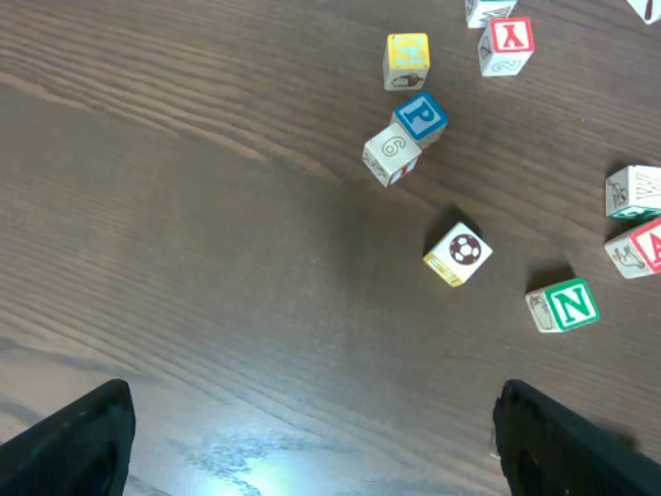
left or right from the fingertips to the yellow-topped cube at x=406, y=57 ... right
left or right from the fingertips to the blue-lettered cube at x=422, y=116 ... right
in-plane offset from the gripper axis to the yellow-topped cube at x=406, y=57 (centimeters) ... right 7.3 / up 5.4
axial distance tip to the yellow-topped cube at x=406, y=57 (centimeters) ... 29.4
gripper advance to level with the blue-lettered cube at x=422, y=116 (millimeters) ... 263
